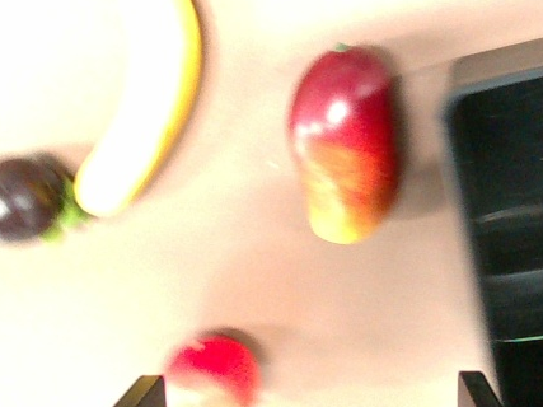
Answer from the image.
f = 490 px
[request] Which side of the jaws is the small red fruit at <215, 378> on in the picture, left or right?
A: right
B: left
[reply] B
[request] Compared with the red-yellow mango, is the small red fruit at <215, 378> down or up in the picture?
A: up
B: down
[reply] B
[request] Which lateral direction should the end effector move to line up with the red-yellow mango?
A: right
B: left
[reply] A
